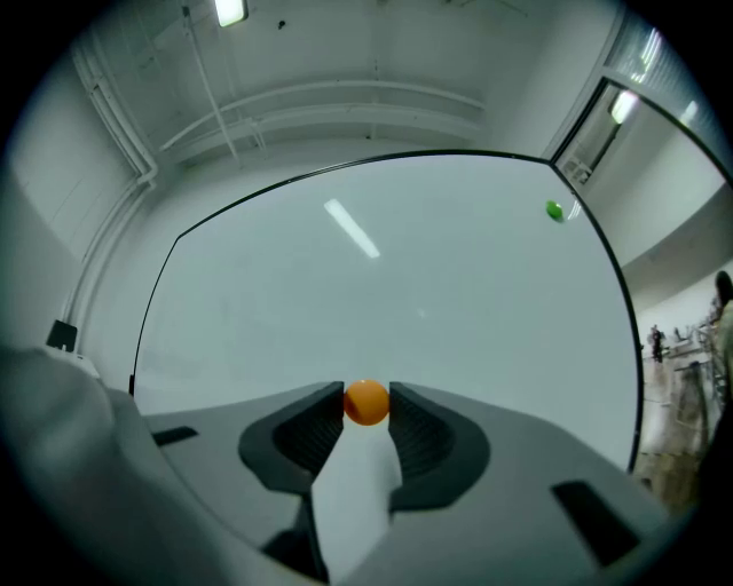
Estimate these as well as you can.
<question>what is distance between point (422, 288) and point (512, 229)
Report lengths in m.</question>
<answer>~0.146 m</answer>
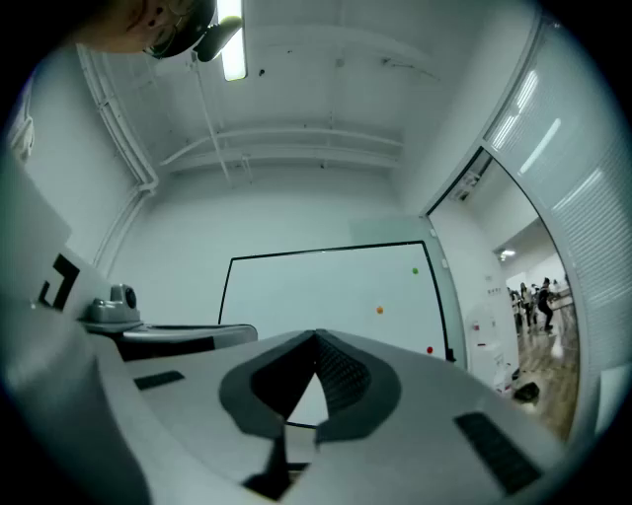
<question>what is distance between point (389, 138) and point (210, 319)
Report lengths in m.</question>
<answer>~3.105 m</answer>
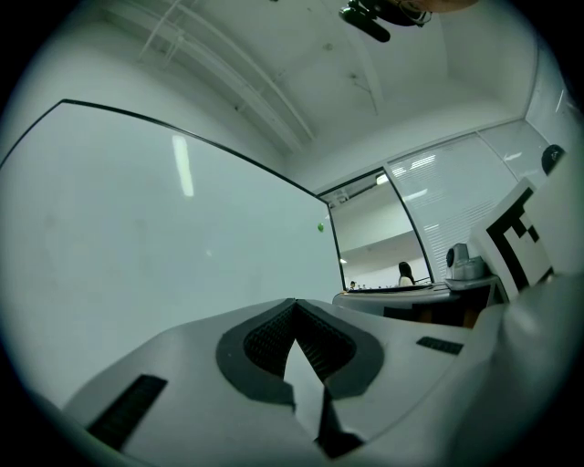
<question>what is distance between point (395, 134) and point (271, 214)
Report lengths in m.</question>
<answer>~1.842 m</answer>
